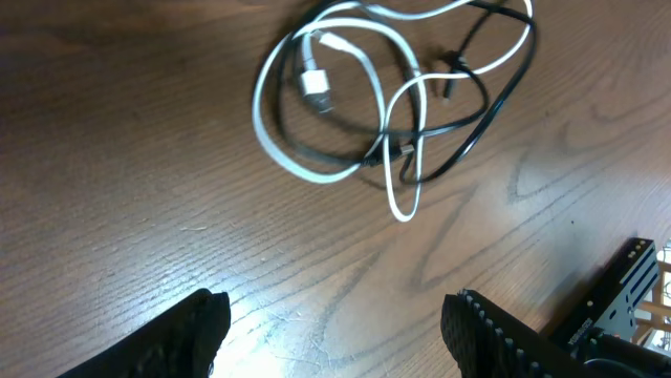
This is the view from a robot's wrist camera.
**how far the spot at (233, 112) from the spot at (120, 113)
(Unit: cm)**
5.7 centimeters

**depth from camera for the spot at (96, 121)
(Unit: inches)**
6.6 inches

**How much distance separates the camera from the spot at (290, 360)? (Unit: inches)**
8.8 inches

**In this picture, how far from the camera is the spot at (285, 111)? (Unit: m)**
0.214 meters

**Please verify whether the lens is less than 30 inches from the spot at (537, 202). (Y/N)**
Y

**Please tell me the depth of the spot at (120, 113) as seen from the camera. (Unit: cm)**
17.2 centimeters

